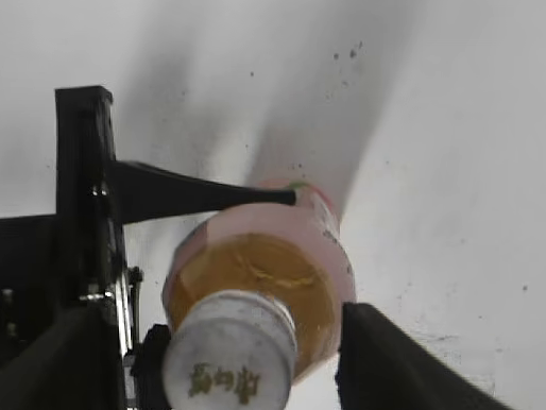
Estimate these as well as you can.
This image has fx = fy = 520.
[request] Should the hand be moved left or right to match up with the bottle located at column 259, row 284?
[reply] My answer: right.
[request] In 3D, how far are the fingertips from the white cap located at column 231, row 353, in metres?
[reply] The white cap located at column 231, row 353 is 0.006 metres away.
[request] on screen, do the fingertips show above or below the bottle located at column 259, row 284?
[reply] The fingertips appear below the bottle located at column 259, row 284 in the shot.
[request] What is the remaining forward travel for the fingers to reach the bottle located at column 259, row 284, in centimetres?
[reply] It's 3.3 centimetres.
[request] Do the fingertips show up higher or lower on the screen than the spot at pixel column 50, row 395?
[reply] The fingertips are higher in the picture.
